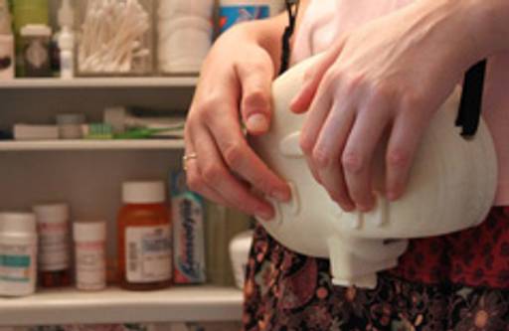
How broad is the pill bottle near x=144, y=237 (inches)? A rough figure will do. 2 in
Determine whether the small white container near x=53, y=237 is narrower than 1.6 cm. no
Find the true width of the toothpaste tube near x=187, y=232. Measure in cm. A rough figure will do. 3 cm
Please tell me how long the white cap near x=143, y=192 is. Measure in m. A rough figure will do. 0.04 m
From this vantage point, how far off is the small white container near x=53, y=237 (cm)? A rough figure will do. 117 cm
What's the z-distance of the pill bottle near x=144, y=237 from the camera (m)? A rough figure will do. 1.15 m
